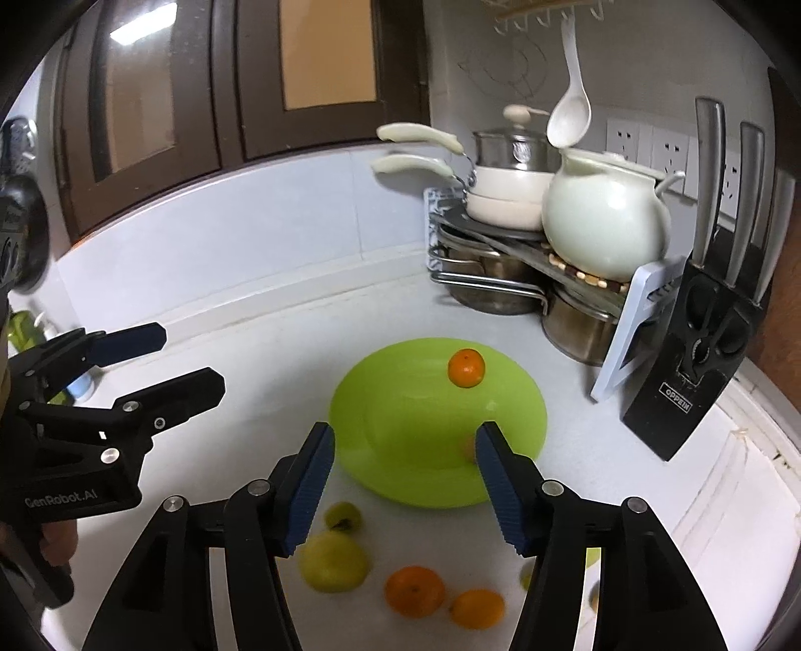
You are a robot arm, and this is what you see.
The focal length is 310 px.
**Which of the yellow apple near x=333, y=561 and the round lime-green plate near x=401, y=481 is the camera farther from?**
the round lime-green plate

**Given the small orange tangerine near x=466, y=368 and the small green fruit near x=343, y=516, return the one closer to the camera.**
the small green fruit

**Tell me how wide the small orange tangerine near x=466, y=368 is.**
around 4.2 centimetres

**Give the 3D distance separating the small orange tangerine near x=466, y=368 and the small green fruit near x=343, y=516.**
around 19.4 centimetres

